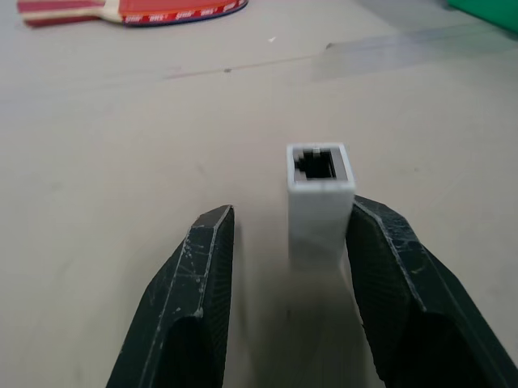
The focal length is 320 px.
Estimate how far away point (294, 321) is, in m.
0.091
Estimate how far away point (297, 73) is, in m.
0.209
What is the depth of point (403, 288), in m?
0.061
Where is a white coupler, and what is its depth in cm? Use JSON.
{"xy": [321, 202], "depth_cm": 8.3}
